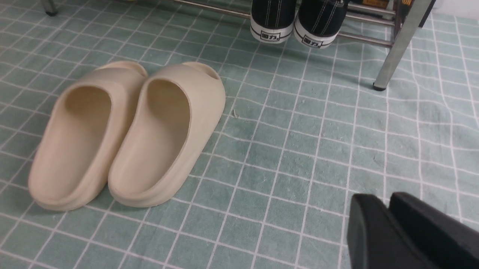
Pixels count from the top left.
The width across the cream slides at x=123, y=130 works out to 8.5in.
